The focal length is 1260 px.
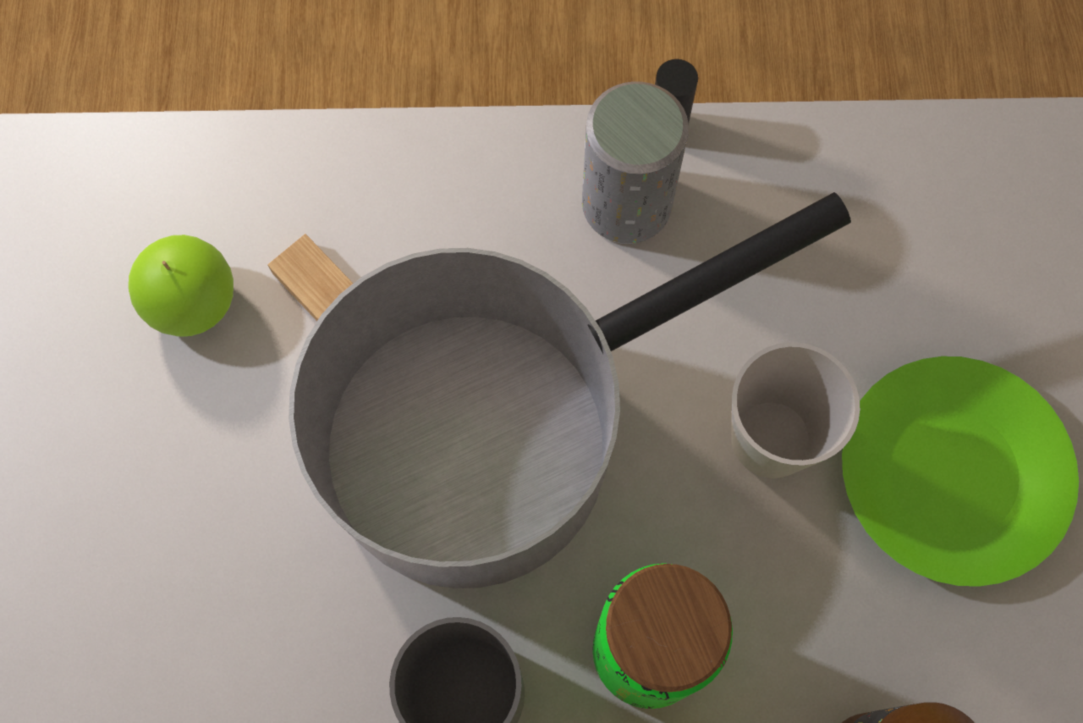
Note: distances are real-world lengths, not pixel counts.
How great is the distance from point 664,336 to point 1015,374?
0.809 feet

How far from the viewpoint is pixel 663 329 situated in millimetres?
897

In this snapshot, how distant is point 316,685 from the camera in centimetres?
82.4

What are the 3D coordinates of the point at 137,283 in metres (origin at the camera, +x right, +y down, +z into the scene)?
(-0.271, -0.053, 0.848)

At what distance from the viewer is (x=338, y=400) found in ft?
2.865

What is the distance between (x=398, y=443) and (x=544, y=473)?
0.337 ft

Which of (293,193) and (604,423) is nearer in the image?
(604,423)

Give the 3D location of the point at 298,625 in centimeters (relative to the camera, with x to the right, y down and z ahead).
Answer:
(-16.1, 17.4, 83.6)

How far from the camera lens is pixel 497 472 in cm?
86.2

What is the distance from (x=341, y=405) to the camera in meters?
0.877

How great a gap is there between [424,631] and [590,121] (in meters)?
0.336

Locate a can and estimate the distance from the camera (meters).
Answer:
(632, 161), 0.803 meters

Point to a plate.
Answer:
(960,471)

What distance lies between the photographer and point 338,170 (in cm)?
93.7

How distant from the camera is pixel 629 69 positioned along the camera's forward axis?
1693 mm

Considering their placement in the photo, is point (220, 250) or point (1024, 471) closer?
point (1024, 471)

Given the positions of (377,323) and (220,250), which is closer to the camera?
(377,323)

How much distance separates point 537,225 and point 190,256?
0.806 feet

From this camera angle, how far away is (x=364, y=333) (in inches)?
33.48
